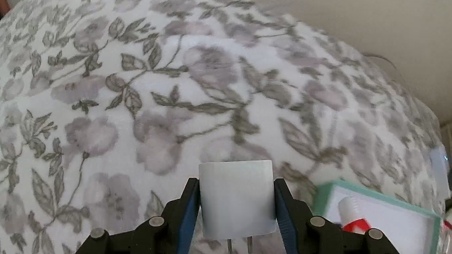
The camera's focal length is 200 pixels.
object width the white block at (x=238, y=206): 39 millimetres
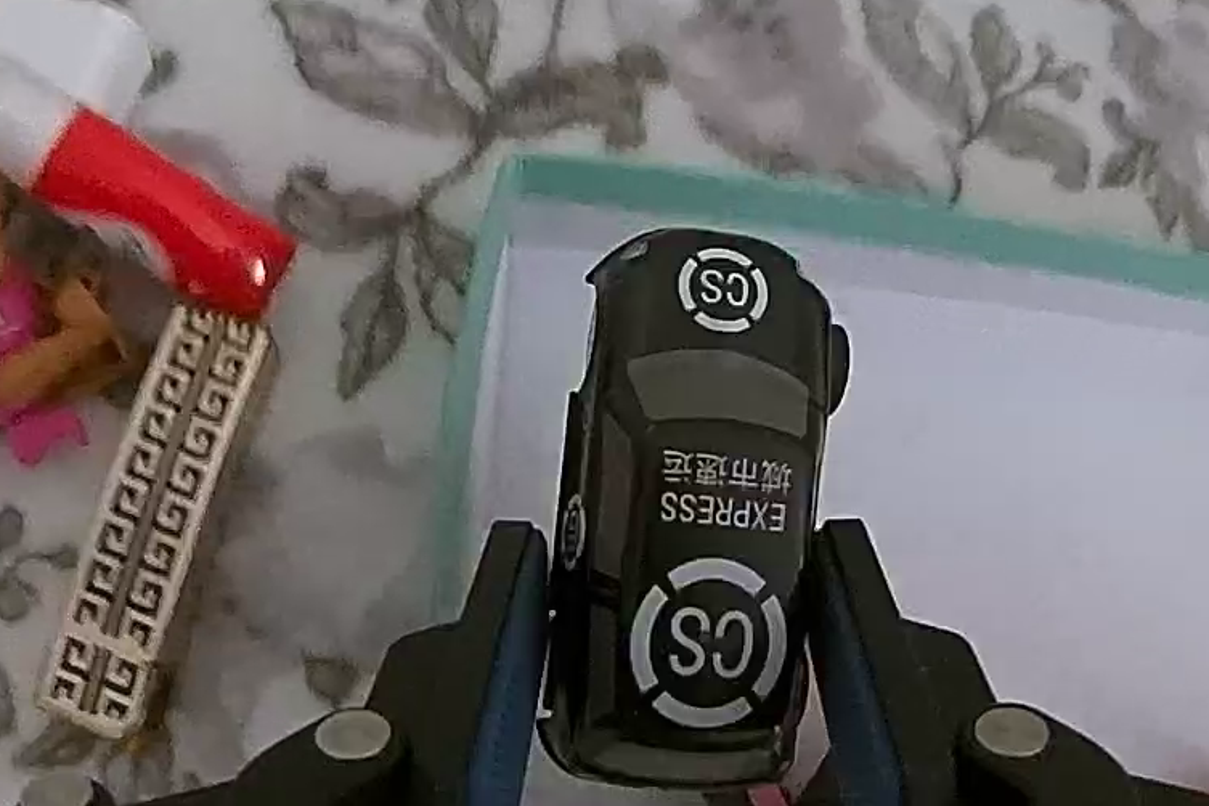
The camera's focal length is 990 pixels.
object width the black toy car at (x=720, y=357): 30 millimetres
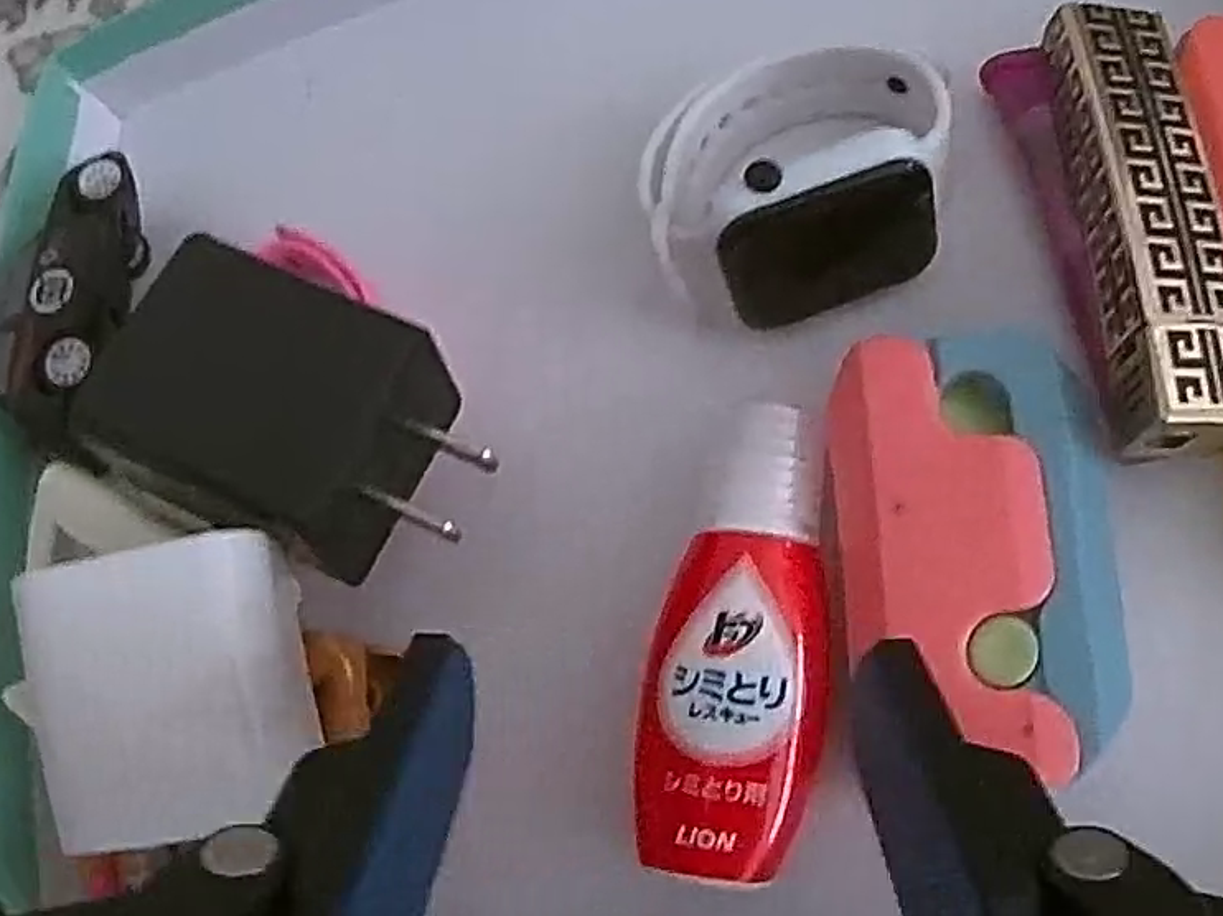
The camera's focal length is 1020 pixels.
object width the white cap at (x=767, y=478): 16 millimetres
